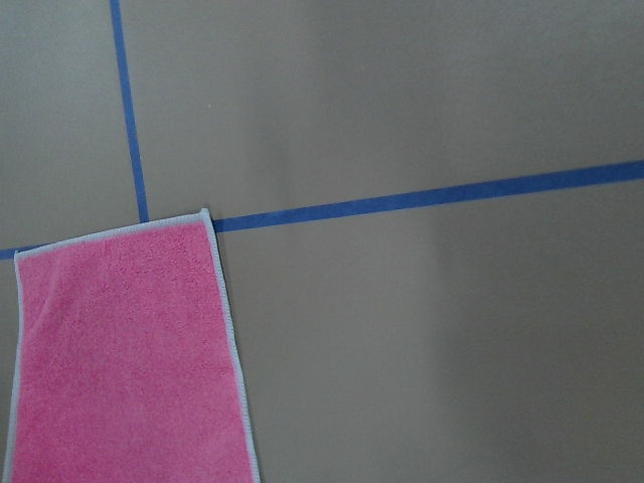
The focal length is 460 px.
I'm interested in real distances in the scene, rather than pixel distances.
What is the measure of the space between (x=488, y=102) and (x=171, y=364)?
12.13 inches

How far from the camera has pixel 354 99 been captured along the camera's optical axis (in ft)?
1.006

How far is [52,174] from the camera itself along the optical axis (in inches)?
16.89

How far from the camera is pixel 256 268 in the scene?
0.347m

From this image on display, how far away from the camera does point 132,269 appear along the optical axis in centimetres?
39.3

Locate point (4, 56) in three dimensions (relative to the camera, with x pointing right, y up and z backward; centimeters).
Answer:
(-30.7, 17.7, -44.6)

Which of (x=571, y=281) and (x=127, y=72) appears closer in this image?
(x=571, y=281)

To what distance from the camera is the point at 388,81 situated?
0.297 metres

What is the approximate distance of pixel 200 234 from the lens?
363 mm

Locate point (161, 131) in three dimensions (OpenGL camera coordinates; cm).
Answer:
(-12.9, 8.7, -37.4)

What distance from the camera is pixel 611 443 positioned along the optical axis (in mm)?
260

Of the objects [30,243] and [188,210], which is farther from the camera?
[30,243]

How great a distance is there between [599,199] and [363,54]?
0.546 feet

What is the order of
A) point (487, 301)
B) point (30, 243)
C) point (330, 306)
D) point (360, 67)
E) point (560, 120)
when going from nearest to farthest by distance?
point (560, 120) → point (487, 301) → point (360, 67) → point (330, 306) → point (30, 243)

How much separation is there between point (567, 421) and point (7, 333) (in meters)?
0.506

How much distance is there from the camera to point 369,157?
305mm

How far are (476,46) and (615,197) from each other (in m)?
0.116

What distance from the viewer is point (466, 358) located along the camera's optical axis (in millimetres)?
289

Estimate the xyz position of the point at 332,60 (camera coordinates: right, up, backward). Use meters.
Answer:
(0.007, 0.120, -0.312)

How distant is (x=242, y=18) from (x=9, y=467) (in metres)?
0.496

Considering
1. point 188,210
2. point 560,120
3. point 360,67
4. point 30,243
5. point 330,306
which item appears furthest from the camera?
point 30,243

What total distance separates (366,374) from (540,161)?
174mm

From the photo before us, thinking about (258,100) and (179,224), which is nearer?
(258,100)
